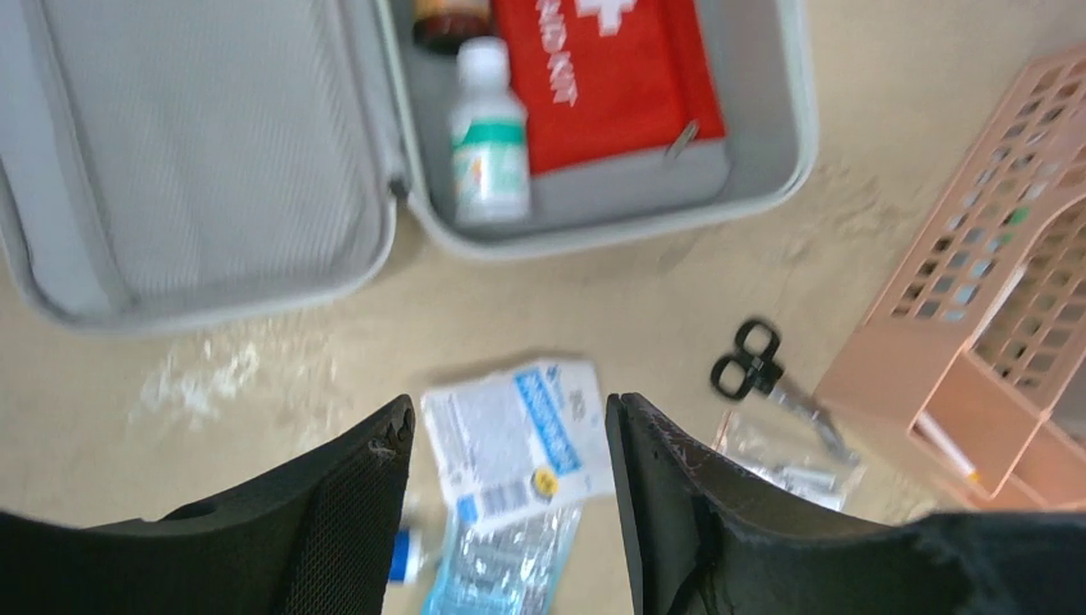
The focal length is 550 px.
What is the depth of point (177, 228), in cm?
27.4
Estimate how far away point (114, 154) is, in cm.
27.4
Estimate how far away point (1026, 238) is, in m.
0.34
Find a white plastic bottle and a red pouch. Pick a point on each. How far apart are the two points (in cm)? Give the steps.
White plastic bottle: at (488, 118), depth ≈ 30.0 cm
Red pouch: at (612, 77), depth ≈ 33.5 cm
Gap in the image plane ≈ 8.1 cm
Depth gap = 33.5 − 30.0 = 3.5 cm
Distance = √(gap in the image plane² + depth gap²) = √(8.1² + 3.5²) = 8.8 cm
